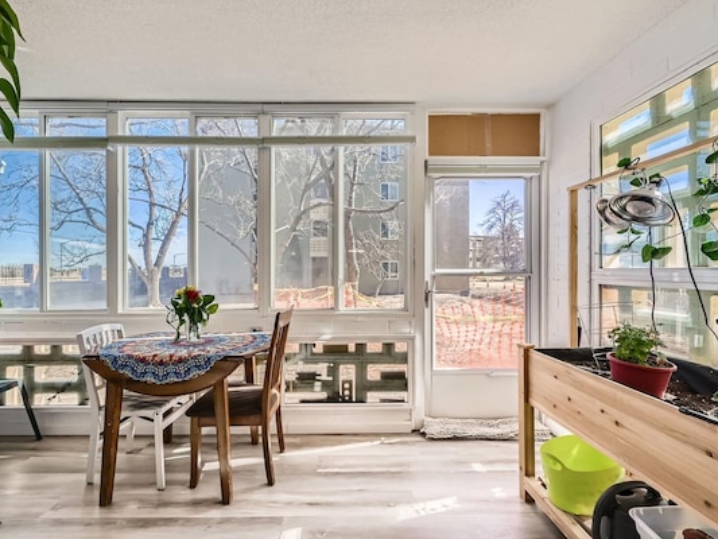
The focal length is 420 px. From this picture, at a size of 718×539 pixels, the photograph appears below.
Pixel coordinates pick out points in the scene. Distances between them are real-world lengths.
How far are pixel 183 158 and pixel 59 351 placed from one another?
1650 mm

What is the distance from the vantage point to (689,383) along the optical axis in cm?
180

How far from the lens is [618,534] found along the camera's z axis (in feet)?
5.04

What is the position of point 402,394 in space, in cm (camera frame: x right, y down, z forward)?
(31, 91, 310)

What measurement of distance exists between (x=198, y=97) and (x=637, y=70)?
8.84ft

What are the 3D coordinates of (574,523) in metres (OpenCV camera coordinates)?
(0.90, 1.06, 1.80)

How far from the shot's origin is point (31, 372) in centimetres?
292

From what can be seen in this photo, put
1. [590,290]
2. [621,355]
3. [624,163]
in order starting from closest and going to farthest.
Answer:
[621,355], [624,163], [590,290]

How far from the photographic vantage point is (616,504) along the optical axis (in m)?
1.59

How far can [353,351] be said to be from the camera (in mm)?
3081

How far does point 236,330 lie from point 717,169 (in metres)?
2.81

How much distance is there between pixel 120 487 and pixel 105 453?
0.31m

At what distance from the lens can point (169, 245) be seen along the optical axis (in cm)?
305

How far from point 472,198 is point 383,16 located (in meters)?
1.56

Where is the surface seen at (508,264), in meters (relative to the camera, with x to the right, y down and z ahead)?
(1.13, -0.04, 3.23)

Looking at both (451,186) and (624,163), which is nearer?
(624,163)

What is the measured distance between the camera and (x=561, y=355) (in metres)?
2.14

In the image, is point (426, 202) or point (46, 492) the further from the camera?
point (426, 202)

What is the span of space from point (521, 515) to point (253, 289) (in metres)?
2.14

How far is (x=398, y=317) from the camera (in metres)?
3.10

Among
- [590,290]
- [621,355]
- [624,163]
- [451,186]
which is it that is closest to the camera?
[621,355]

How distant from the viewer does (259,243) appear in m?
3.05

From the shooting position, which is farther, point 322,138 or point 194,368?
point 322,138
